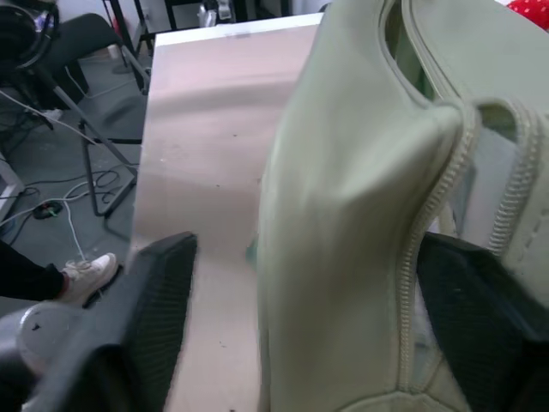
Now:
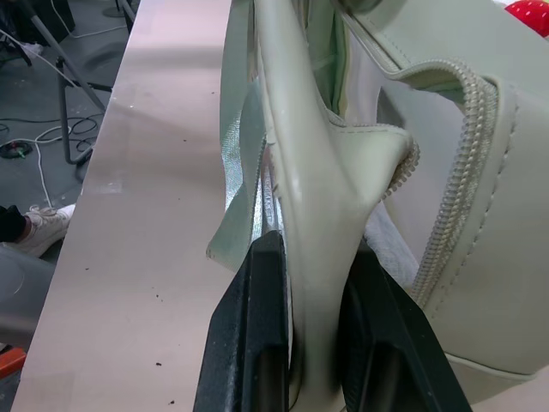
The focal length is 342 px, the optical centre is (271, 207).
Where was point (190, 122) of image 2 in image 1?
[218, 166]
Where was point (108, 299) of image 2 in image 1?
hidden
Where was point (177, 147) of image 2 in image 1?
[211, 192]
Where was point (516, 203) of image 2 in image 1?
out of view
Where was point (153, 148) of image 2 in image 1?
[189, 197]
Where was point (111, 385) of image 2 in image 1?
out of view
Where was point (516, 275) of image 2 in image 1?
out of view
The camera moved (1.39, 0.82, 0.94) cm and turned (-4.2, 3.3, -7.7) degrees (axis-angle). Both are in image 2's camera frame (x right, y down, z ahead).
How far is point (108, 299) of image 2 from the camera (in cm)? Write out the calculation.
Same point in image 1: hidden, so can't triangulate
Depth by eye: about 19.9 cm
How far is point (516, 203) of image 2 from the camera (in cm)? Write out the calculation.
Same point in image 1: out of view, so can't triangulate
Depth by eye: about 6.5 cm
